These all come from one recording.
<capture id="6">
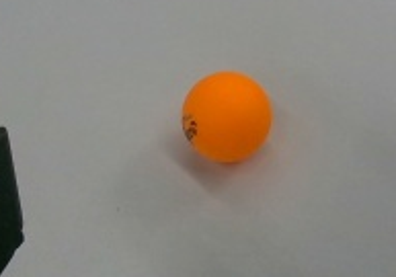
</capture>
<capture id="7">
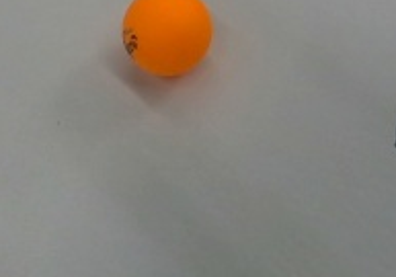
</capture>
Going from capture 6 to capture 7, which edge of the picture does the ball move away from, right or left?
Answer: right
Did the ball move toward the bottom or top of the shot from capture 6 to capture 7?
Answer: top
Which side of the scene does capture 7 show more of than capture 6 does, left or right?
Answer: right
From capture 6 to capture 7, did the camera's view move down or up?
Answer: down
